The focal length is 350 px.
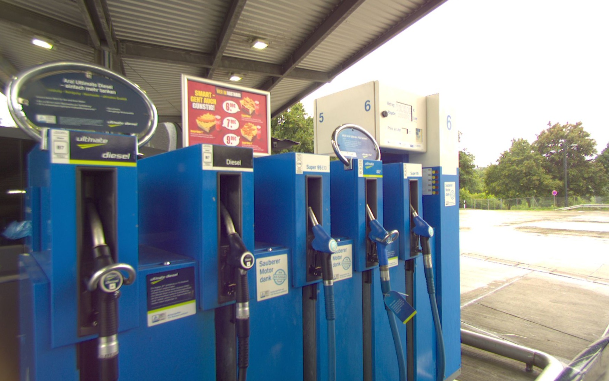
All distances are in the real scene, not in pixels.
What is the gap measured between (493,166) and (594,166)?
12257 mm

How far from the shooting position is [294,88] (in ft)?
5.01

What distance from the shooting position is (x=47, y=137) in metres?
2.01

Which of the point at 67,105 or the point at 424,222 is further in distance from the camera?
the point at 424,222

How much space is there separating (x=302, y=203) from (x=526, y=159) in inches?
2306

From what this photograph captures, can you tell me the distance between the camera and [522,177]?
49.6 m

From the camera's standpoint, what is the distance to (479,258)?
843cm

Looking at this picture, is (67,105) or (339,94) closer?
(339,94)

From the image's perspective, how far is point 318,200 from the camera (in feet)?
6.07

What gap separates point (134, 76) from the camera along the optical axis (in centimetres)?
105

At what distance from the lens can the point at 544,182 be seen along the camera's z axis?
159ft

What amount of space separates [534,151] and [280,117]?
57462 mm

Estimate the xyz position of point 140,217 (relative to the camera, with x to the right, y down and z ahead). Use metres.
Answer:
(-1.05, 0.16, 2.22)

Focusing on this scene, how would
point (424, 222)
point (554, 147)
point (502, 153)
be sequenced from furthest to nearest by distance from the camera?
point (502, 153)
point (554, 147)
point (424, 222)

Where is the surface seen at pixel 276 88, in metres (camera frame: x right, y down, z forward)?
(-0.13, -0.47, 1.67)

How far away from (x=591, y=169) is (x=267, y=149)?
63.2 metres

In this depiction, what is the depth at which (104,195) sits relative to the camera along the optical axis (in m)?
1.22

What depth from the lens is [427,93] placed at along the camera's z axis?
6.88 ft

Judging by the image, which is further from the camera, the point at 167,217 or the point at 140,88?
the point at 167,217

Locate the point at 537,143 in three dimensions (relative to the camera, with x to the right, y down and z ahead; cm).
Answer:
(3295, -643, 4987)

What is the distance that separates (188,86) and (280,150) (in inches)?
19.0

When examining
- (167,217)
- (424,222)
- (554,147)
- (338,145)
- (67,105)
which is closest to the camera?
(338,145)

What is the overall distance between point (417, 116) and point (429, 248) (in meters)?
9.00
